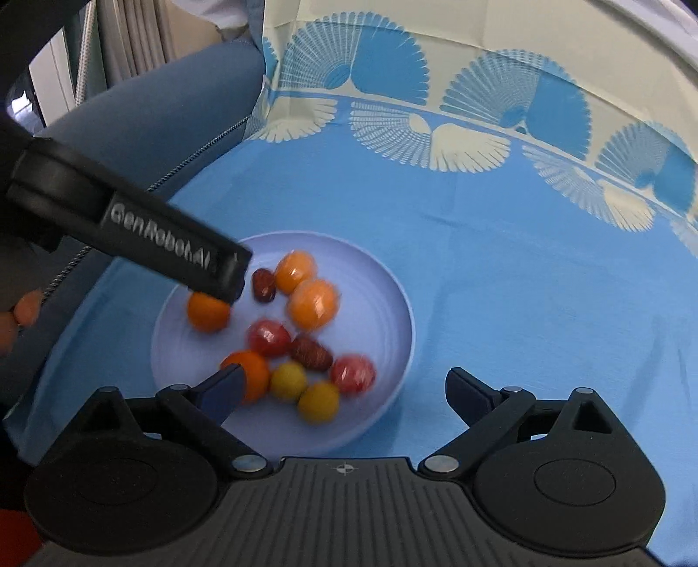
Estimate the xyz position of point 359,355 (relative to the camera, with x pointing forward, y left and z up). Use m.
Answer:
(0.219, -0.008, -0.043)

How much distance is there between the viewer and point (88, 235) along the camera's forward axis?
0.07 metres

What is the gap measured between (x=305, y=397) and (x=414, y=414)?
77mm

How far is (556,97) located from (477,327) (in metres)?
0.46

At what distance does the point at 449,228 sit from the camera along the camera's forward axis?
13.62 inches

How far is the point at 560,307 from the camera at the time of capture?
0.27 meters

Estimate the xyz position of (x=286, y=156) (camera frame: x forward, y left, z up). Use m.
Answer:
(0.449, 0.090, 0.202)

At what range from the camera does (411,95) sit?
1.581 feet

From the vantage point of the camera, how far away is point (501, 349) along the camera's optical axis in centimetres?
24.7

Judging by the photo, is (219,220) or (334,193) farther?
(334,193)

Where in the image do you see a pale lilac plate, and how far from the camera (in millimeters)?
[392,297], 260 millimeters

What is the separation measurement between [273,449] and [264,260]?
172 mm

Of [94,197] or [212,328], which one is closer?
[94,197]

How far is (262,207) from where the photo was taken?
0.37m

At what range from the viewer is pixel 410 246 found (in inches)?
12.93

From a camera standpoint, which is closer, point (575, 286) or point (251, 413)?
point (251, 413)

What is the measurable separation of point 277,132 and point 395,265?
354 millimetres

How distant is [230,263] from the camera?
0.10 metres
